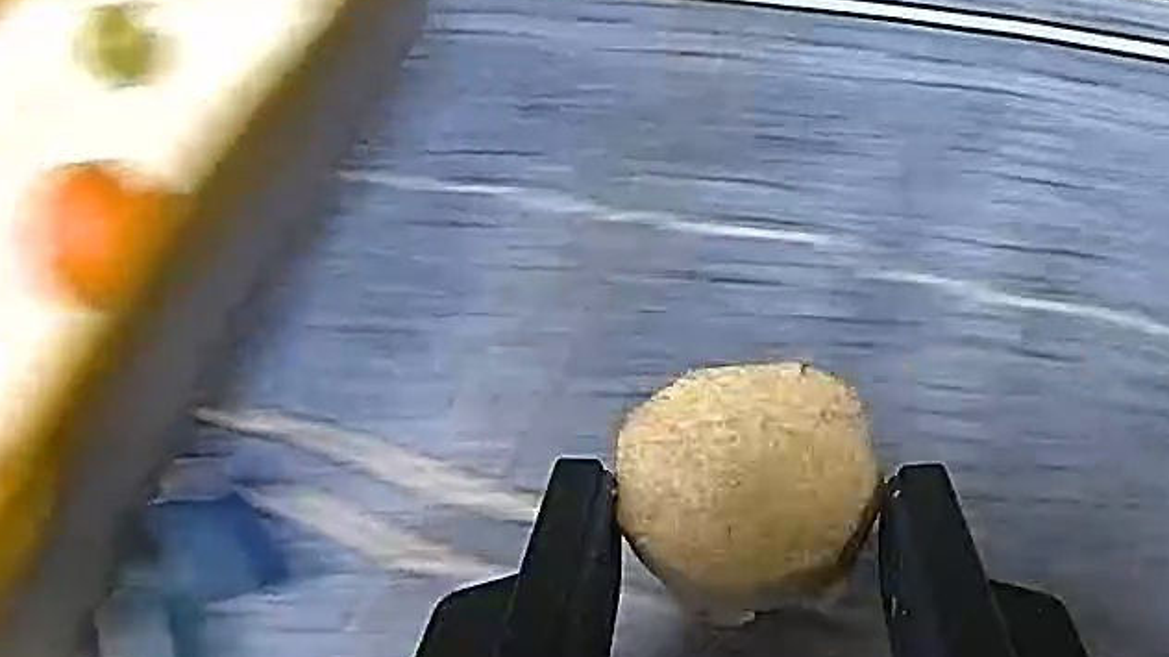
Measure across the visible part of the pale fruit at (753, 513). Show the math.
Actual span ≈ 2.8 cm
Endpoints: (720, 364), (776, 611)
Span in the image = √((776 − 720)² + (611 − 364)²) = 253 px
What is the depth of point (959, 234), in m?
0.226
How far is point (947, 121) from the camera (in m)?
0.246
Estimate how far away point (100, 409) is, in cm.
18.3
